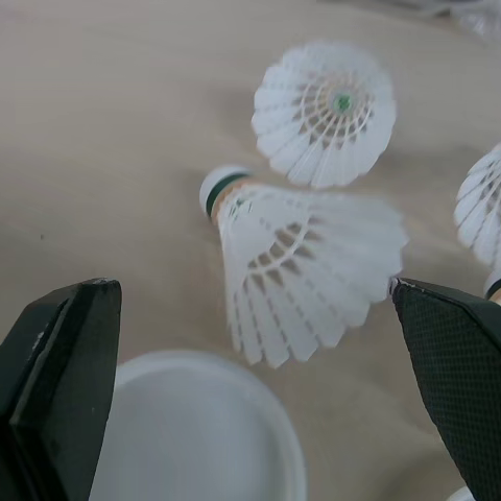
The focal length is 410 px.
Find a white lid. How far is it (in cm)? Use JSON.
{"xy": [198, 430], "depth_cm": 11.9}
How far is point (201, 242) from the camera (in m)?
0.177
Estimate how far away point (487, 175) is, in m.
0.190
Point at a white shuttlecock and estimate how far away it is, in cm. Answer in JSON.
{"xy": [326, 112], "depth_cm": 21.3}
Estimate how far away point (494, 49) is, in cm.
38.4
